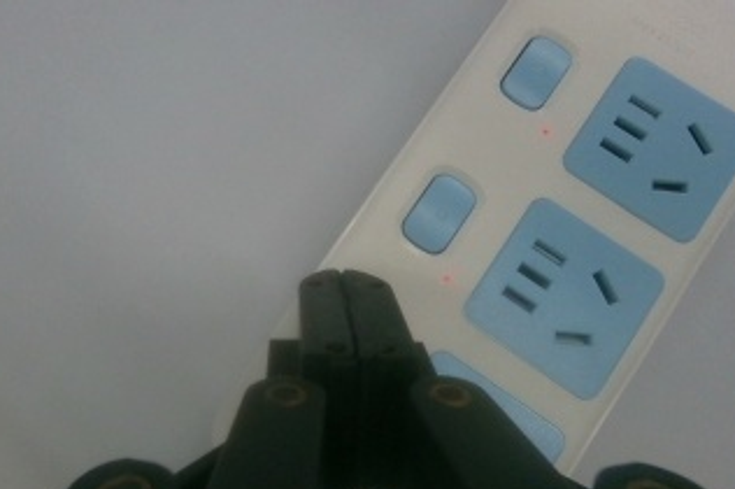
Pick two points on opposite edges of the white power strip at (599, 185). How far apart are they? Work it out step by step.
True size ≈ 7.1 cm
Edges: (452, 81), (703, 258)
Size in pixels = √((703 − 452)² + (258 − 81)²) = 307 px
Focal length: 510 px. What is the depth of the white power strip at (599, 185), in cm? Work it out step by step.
Distance from the camera = focal length × true size ÷ size in pixels = 510 × 7.1 ÷ 307 = 11.8 cm
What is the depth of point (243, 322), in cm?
14.4
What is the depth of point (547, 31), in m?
0.123
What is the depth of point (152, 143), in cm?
15.0
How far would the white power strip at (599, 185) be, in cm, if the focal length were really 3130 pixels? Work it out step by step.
Distance from the camera = focal length × true size ÷ size in pixels = 3130 × 7.1 ÷ 307 = 72.4 cm
